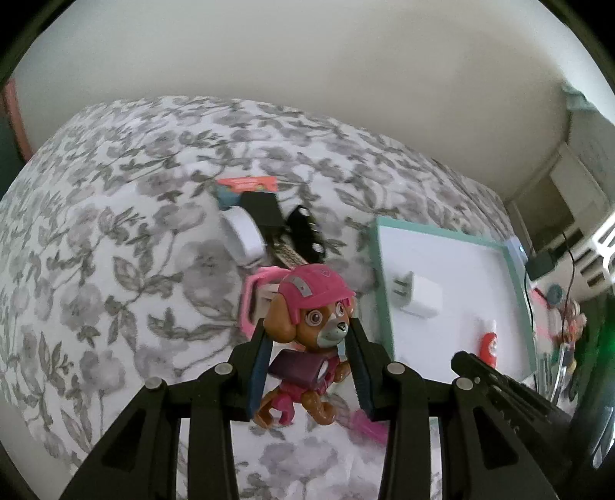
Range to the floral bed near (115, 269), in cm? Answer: 20.0 cm
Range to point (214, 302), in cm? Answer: 21.3 cm
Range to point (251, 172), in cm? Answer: 29.5 cm
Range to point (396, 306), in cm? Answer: 24.5 cm
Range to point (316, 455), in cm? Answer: 16.3 cm
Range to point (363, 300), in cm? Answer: 24.6 cm
